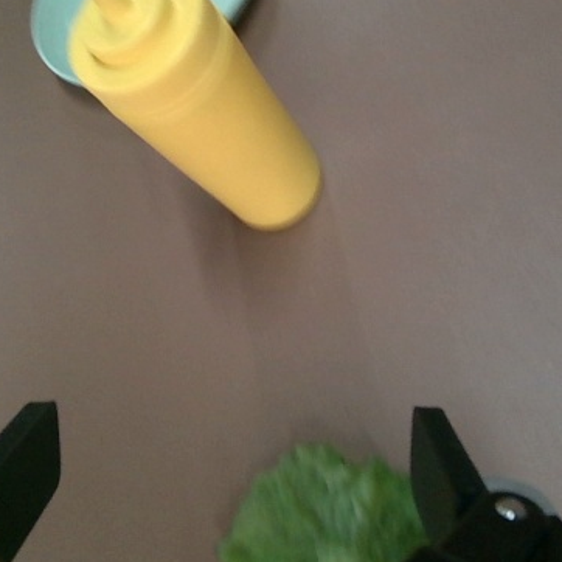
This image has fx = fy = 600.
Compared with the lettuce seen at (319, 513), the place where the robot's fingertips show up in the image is higher.
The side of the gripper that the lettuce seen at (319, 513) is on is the right.
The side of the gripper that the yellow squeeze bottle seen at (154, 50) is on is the left.
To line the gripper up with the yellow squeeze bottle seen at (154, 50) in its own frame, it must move 108 mm up.
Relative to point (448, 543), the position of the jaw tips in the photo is higher.
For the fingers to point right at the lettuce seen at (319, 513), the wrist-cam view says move down.
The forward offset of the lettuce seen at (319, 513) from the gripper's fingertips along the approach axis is 109 mm.
